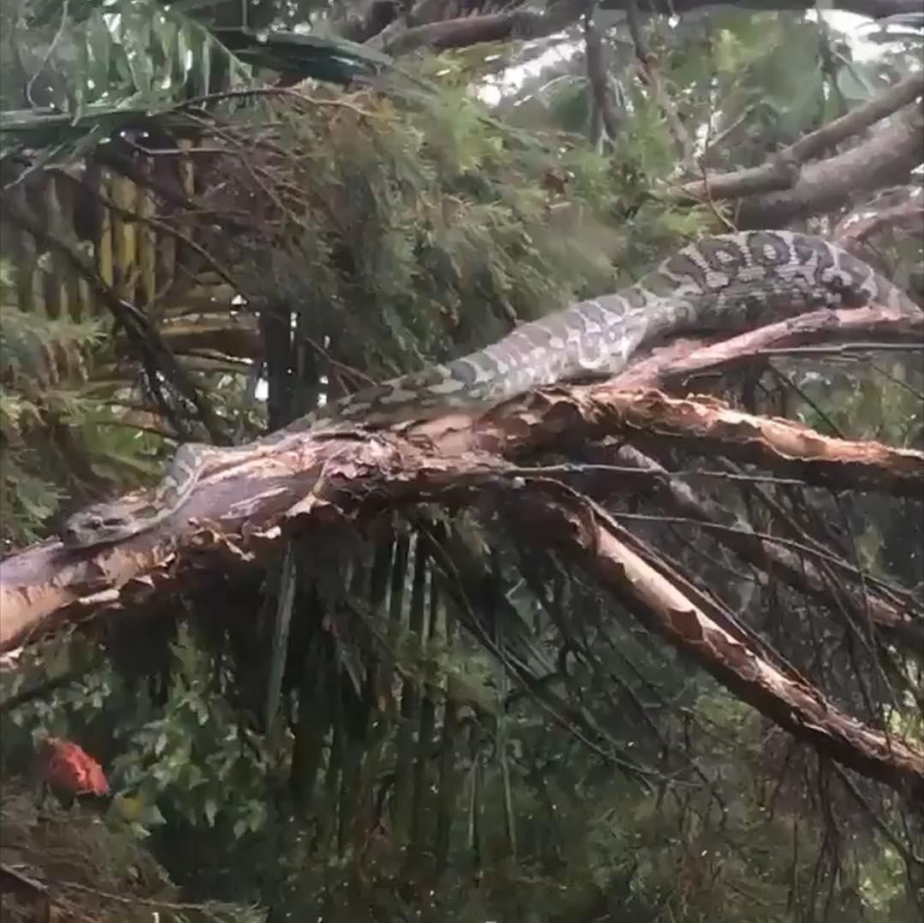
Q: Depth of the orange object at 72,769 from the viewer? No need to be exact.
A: 1.6 m.
